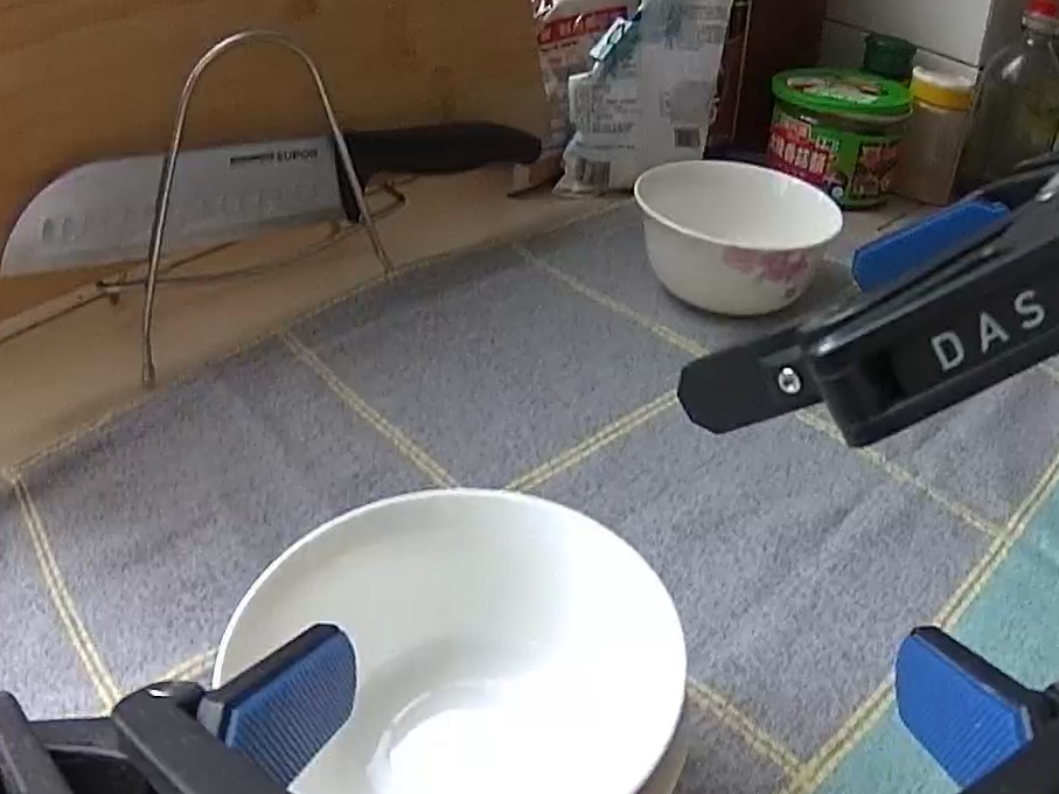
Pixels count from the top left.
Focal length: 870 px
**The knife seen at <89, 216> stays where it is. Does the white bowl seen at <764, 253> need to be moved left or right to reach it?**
left

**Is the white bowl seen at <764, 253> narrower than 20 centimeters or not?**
yes

